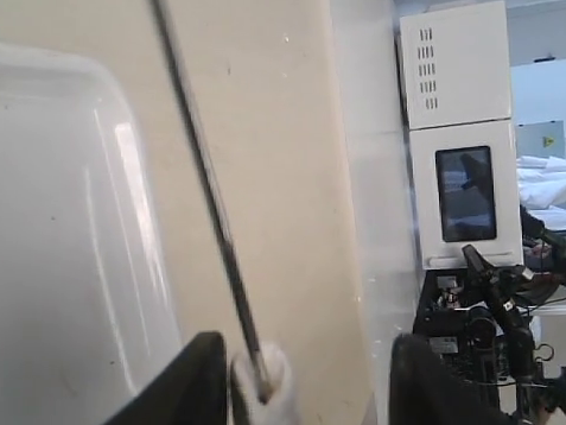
* **claw tip to the skewer at pixel (199, 160) distance:** 240mm.
